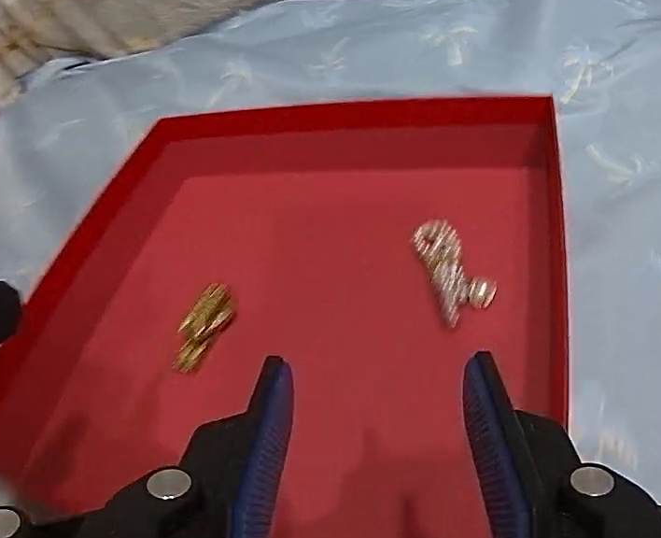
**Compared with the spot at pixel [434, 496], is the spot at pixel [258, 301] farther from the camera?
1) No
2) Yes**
2) Yes

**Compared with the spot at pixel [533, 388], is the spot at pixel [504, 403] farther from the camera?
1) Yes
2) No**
2) No

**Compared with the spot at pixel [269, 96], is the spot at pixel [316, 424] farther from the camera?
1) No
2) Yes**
1) No

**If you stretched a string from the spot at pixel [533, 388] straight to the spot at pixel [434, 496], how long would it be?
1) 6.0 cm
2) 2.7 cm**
1) 6.0 cm

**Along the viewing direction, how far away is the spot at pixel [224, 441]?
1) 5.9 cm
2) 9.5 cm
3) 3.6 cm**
2) 9.5 cm

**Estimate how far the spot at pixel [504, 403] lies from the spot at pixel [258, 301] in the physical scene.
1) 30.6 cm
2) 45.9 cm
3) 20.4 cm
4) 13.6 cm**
3) 20.4 cm

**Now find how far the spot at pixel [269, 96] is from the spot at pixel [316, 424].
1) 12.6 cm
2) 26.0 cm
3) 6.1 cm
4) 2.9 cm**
2) 26.0 cm

